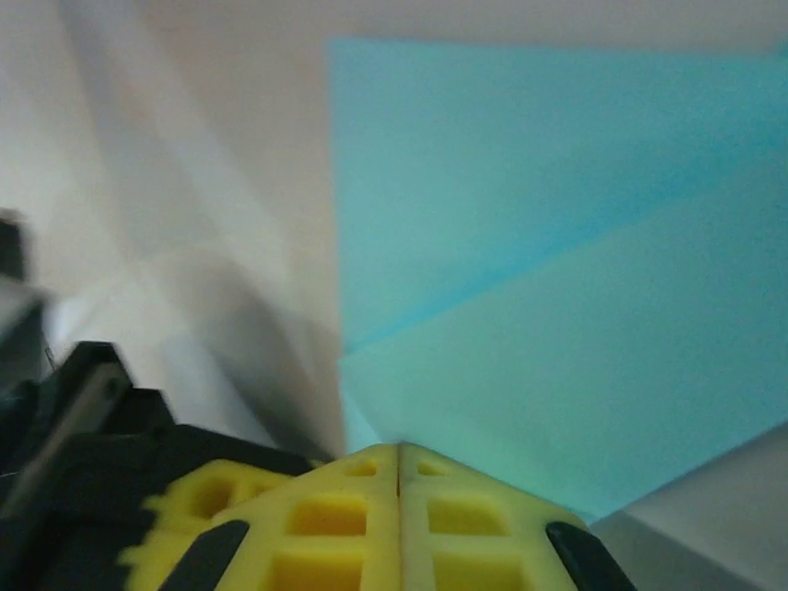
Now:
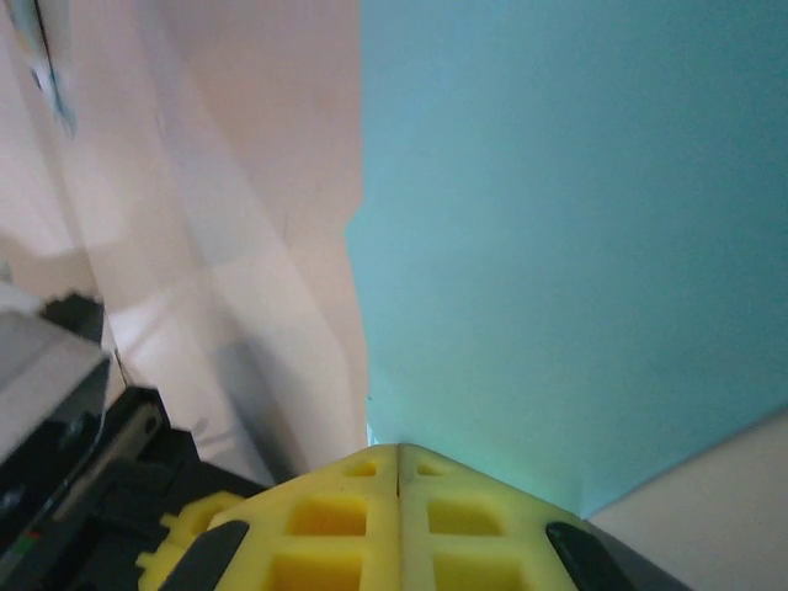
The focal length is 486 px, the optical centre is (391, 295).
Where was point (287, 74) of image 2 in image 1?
[315, 68]
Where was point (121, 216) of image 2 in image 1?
[64, 207]
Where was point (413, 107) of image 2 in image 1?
[481, 112]
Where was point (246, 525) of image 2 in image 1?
on the gripper
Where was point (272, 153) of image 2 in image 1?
[288, 149]
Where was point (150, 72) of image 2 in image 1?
[118, 53]
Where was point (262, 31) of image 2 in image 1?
[284, 20]
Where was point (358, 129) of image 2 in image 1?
[408, 131]
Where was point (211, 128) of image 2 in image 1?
[202, 119]
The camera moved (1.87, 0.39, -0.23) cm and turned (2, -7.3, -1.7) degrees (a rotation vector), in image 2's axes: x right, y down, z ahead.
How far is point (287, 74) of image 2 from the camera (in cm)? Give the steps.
In image 1: (315, 68)
Lens distortion: small
Corrected for the turn = (315, 68) rotated by (-2, 7.3, 1.7) degrees = (385, 89)
Disparity in x = 385 - 287 = 98 px
Pixels from centre = 385 - 391 = -6 px
Depth = (focal length · move right - pixels from centre · move ahead) / disparity = (486 · 1.87 - (-6) · (-0.23)) / 98 = (908.82 - 1.38) / 98 = 907.44 / 98 = 9.3 cm
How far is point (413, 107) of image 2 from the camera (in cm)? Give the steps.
In image 1: (481, 112)
Lens distortion: small
Corrected for the turn = (481, 112) rotated by (-2, 7.3, 1.7) degrees = (551, 129)
Disparity in x = 551 - 413 = 138 px
Pixels from centre = 551 - 391 = 160 px
Depth = (focal length · move right - pixels from centre · move ahead) / disparity = (486 · 1.87 - 160 · (-0.23)) / 138 = (908.82 - (-36.8)) / 138 = 945.62 / 138 = 6.9 cm
